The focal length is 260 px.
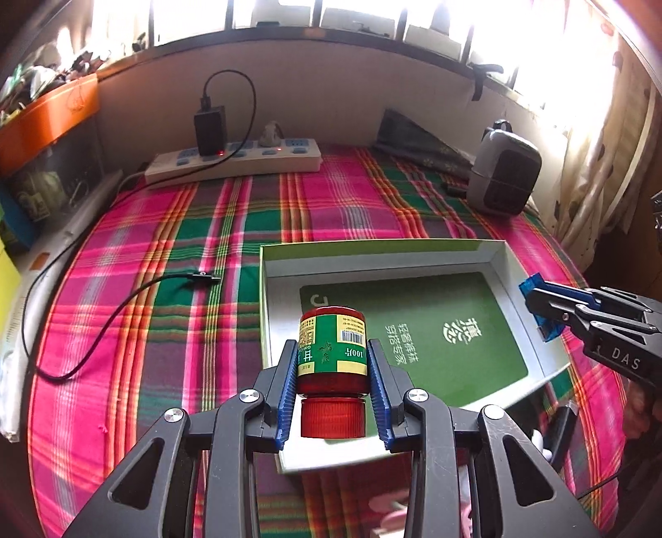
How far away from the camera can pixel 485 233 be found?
294mm

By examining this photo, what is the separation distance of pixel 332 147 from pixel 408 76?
0.637 feet

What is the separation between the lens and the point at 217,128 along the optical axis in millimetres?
270

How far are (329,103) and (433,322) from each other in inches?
14.57

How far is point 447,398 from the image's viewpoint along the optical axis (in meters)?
0.15

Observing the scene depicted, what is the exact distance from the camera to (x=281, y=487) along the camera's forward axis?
109 mm

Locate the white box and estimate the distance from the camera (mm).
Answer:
(507,265), 220 mm

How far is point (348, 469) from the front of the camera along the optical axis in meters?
0.12

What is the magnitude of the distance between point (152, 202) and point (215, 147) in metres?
0.11

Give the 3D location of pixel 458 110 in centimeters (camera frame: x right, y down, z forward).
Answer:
(24.6, -32.8, 36.3)

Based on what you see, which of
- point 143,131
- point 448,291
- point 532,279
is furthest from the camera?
point 143,131

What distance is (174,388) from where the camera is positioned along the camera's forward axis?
0.448 feet

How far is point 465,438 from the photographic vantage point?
60 millimetres

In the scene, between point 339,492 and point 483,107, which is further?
point 483,107

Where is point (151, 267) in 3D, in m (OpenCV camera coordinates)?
(-0.166, -0.013, 0.195)

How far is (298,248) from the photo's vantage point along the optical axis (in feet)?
0.60

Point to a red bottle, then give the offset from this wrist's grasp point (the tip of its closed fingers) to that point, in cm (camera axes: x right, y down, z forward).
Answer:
[333, 352], offset (0.1, -0.8, -3.5)

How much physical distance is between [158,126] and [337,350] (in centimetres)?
46.1

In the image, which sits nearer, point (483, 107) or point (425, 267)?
point (425, 267)
